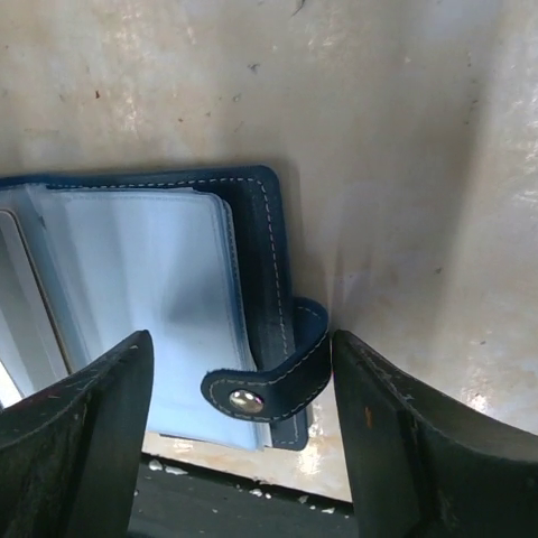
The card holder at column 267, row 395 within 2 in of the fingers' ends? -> Yes.
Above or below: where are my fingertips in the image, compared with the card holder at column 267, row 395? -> Above.
